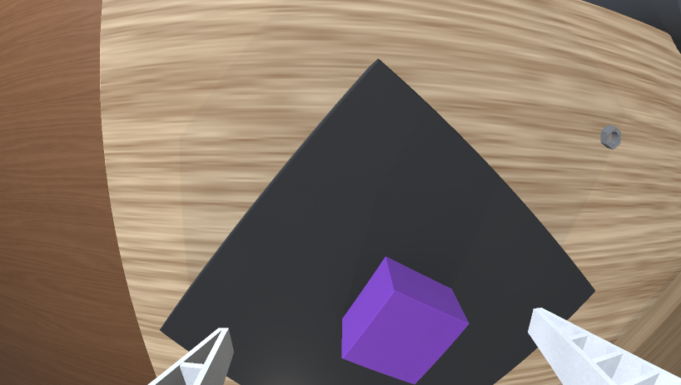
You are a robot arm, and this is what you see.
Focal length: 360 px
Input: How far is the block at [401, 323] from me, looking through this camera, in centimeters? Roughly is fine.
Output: 13 centimeters
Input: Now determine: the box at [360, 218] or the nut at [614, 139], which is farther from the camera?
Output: the nut
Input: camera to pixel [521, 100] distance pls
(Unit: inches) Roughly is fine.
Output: 7 inches
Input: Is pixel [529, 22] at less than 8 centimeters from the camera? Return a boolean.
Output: false
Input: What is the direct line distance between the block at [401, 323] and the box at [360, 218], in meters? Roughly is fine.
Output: 0.04 meters
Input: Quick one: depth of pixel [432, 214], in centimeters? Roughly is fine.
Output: 14 centimeters
